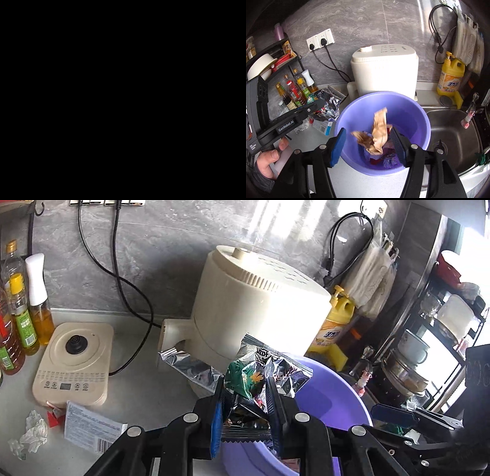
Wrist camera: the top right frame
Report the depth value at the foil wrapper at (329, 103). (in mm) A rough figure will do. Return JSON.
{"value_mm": 160}

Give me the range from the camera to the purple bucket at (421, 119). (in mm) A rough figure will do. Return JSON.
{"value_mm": 174}

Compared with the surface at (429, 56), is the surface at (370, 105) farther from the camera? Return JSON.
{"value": false}

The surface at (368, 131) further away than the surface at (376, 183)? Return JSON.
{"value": true}

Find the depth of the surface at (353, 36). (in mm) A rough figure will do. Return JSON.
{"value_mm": 341}

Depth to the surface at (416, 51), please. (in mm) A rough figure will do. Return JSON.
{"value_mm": 337}

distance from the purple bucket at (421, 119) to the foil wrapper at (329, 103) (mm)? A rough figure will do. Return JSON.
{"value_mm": 185}

